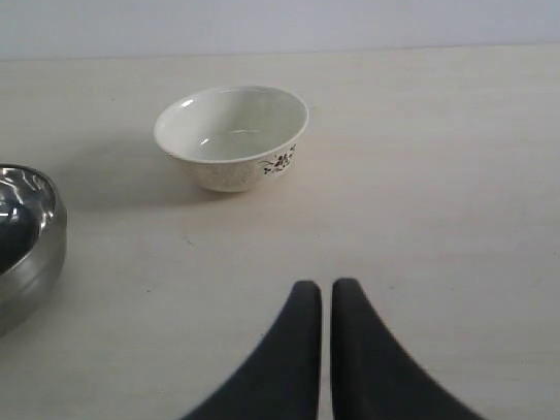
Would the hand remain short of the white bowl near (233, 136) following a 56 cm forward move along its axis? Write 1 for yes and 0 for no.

0

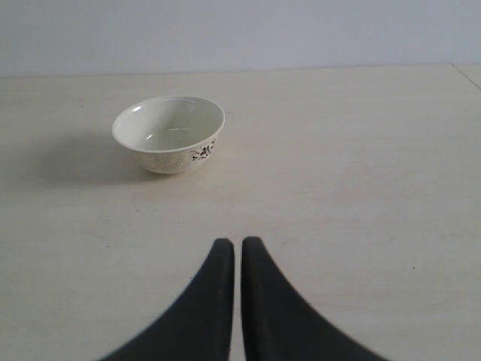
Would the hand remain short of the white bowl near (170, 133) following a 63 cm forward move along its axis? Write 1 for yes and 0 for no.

0

